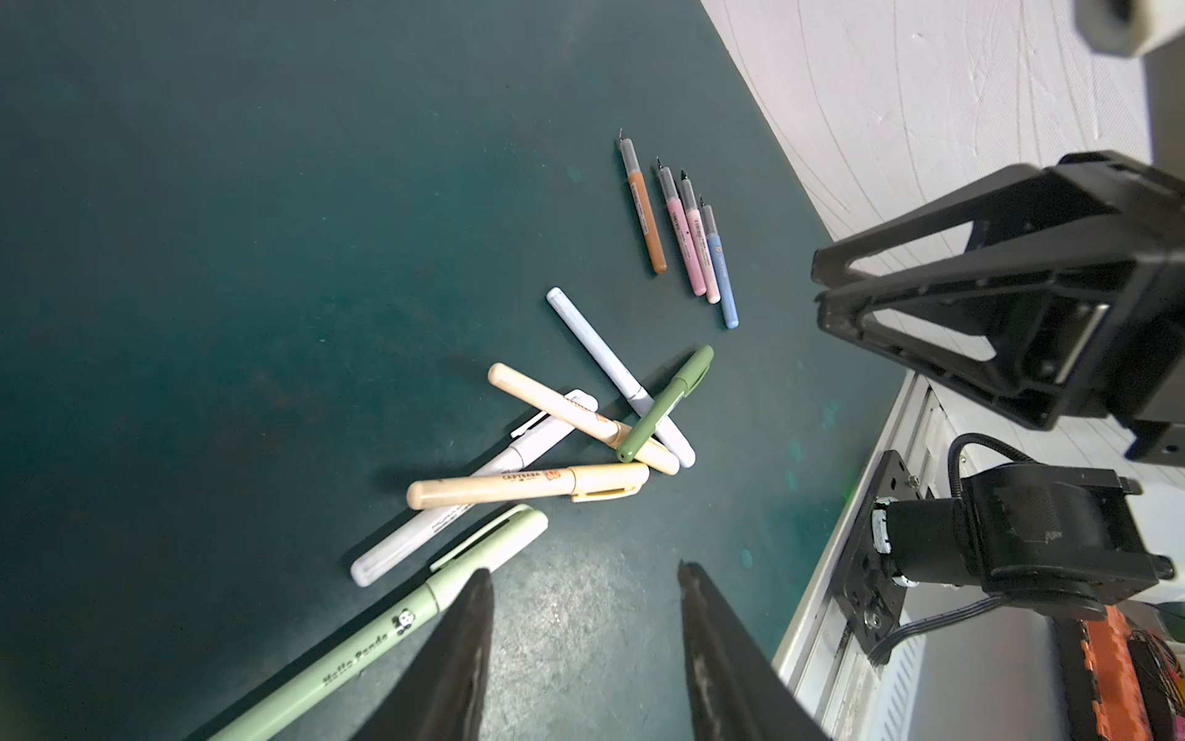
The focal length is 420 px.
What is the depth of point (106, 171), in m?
0.16
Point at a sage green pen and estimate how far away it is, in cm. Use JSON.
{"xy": [693, 372], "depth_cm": 28.9}
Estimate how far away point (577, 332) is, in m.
0.26
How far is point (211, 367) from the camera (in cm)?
16.0
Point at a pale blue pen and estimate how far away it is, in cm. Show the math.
Position in the image: (705, 209)
Edges: (705, 205), (733, 328)
Span in the image = sqrt((733 - 705)^2 + (328 - 205)^2) = 126 px
Physical span ≈ 11.1 cm
Depth = focal length * physical span / span in the image = 420 * 11.1 / 126 = 37.0 cm
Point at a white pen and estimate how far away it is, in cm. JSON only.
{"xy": [545, 430], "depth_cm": 21.7}
